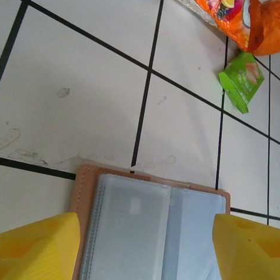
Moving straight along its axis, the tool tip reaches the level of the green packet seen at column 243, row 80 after 187 millimetres.
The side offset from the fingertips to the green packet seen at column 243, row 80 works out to 108 millimetres right.
